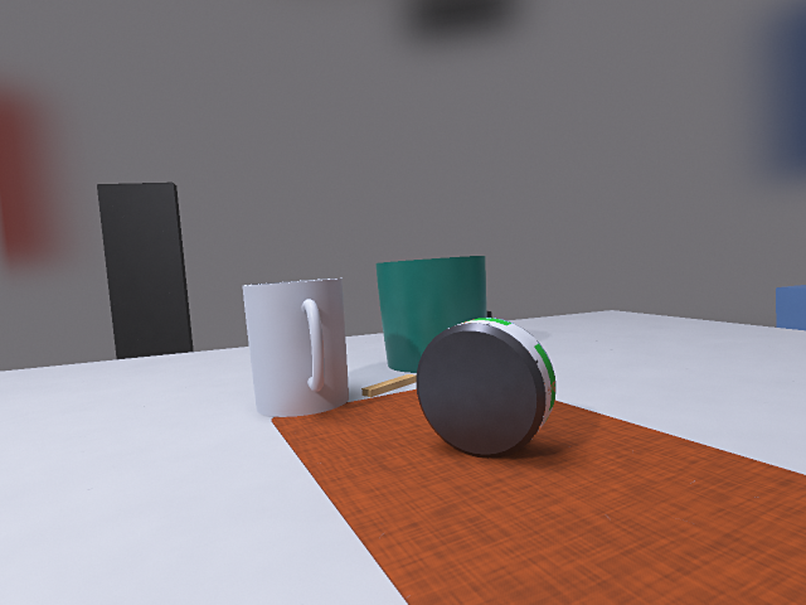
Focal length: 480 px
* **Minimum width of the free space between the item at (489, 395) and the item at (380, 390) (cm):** 13.8 centimeters
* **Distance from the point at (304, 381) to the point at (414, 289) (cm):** 18.4 centimeters
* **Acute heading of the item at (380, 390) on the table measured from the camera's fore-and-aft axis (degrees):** 43 degrees
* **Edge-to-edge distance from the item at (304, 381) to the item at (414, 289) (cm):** 9.6 centimeters
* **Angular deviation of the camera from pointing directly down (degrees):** 86 degrees
